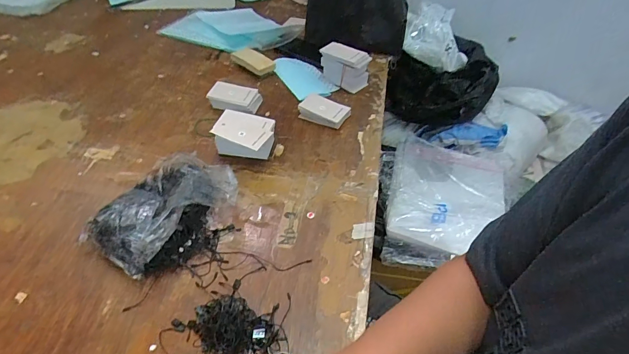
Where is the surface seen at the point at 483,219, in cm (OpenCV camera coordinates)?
(45.1, 11.3, 96.0)

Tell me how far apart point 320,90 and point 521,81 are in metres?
1.13

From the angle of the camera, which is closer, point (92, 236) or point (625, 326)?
point (625, 326)

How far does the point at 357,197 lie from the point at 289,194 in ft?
0.32

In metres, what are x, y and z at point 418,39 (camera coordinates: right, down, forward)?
(0.348, -0.462, 1.207)

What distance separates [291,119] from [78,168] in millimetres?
343

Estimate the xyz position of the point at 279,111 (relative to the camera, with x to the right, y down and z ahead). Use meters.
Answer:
(-0.064, -0.120, 0.661)

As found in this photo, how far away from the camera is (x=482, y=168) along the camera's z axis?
1.11m

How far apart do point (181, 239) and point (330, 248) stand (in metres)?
0.18

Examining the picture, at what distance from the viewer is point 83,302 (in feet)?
1.30

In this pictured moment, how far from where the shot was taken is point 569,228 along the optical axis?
0.26 metres

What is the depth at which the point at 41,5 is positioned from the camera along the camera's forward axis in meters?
0.91

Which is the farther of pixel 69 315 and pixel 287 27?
pixel 287 27

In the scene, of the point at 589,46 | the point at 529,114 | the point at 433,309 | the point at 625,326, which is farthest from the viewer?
the point at 589,46

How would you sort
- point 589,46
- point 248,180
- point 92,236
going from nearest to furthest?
point 92,236
point 248,180
point 589,46

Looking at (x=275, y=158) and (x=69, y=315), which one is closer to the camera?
(x=69, y=315)

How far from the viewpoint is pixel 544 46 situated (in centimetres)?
144.6

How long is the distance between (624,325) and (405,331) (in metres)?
0.15

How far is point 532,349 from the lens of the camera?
27.1 centimetres

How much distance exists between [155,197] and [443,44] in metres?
1.07

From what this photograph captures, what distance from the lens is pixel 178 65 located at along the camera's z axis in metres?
0.77

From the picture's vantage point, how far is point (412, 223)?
0.96m

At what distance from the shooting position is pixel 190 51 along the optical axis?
0.82 meters
